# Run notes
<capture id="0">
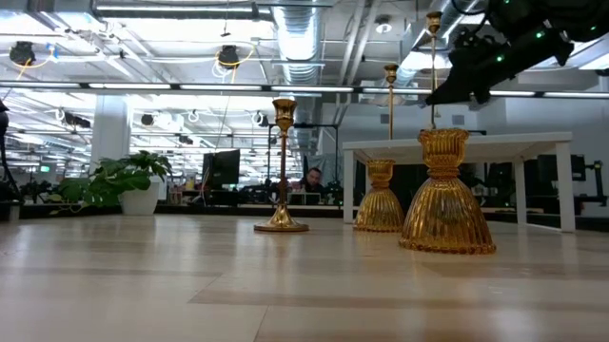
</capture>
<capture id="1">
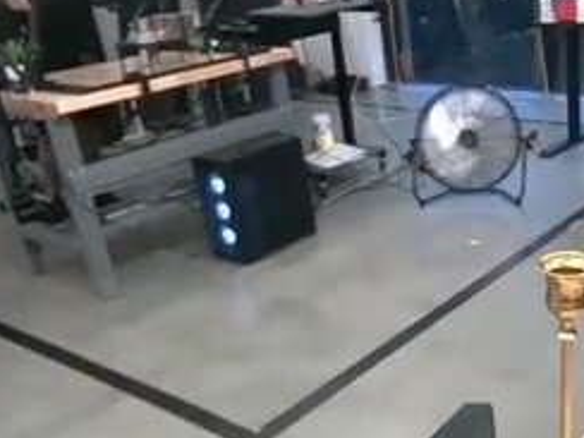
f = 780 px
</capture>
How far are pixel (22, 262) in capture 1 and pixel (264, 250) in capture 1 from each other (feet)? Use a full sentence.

The estimated distance from pixel (264, 250) in capture 1 to pixel (22, 262) in capture 1 is 4.2 feet.

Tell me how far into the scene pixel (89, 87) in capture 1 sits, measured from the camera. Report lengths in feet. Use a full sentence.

Pixel (89, 87) in capture 1 sits 11.5 feet from the camera.

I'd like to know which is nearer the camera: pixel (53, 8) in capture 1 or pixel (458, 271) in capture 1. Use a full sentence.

Of the two, pixel (53, 8) in capture 1 and pixel (458, 271) in capture 1, the one nearest the camera is pixel (458, 271) in capture 1.

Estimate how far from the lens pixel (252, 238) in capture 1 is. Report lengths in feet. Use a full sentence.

The distance between the lens and pixel (252, 238) in capture 1 is 12.1 feet.

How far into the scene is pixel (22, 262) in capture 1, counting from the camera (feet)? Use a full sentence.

Measured from the camera, pixel (22, 262) in capture 1 is 13.8 feet away.

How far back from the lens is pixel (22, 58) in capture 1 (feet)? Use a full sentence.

The range from the camera to pixel (22, 58) in capture 1 is 12.4 feet.

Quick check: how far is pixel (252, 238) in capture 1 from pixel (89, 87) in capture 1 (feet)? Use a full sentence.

distance from pixel (252, 238) in capture 1 to pixel (89, 87) in capture 1 is roughly 2.9 feet

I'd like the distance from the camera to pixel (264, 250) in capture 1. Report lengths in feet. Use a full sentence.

From where the picture was taken, pixel (264, 250) in capture 1 is about 12.2 feet away.

